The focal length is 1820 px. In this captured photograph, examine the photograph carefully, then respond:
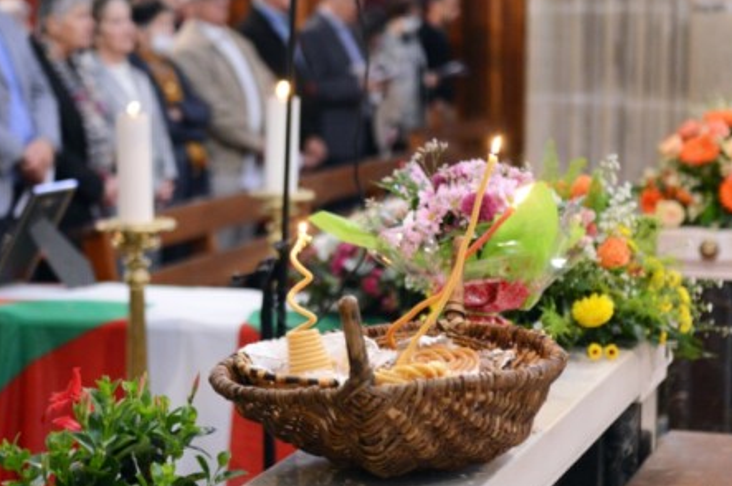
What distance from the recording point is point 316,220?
2540 millimetres

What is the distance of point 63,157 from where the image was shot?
5678mm

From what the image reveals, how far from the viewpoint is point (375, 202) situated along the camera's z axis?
9.81 feet

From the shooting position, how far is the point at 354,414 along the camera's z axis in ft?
6.68

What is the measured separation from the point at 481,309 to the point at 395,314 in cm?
86

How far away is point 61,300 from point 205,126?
3.14 meters

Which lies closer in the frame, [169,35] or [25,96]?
[25,96]

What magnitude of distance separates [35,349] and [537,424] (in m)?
1.83

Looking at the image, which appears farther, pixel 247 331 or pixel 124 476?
pixel 247 331

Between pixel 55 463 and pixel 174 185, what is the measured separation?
15.8 ft

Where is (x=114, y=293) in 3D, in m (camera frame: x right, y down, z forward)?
(-0.59, 0.12, 4.26)

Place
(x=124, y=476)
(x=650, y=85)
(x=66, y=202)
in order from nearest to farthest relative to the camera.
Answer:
(x=124, y=476)
(x=66, y=202)
(x=650, y=85)

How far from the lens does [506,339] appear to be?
2.43m

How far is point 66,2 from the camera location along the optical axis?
5.91 meters

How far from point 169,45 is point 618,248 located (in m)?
5.26

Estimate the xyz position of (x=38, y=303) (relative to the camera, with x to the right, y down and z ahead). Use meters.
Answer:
(-0.74, 0.14, 4.11)

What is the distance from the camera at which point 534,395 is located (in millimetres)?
2184

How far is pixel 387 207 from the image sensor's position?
11.0ft

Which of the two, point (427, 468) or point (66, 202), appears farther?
point (66, 202)

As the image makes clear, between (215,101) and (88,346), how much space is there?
11.4ft

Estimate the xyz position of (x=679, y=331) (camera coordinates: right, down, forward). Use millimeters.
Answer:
(536, 151, 3129)

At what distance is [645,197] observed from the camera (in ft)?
14.8

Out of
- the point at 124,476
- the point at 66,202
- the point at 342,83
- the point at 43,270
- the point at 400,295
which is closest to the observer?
the point at 124,476
